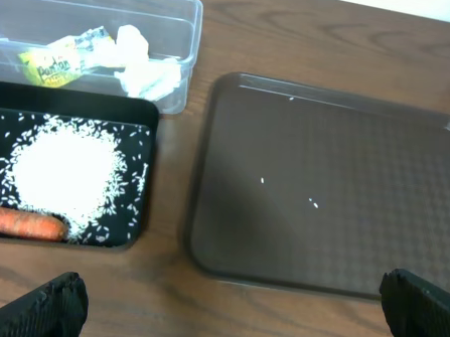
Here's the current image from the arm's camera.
Question: Figure out the distance from the fingertips to the black tray at column 302, row 143.
a: 29.9 inches b: 14.8 inches
Answer: b: 14.8 inches

Question: How far are the pincers' tips from the small orange carrot at column 20, row 223?
a: 12.4 inches b: 20.8 inches
Answer: a: 12.4 inches

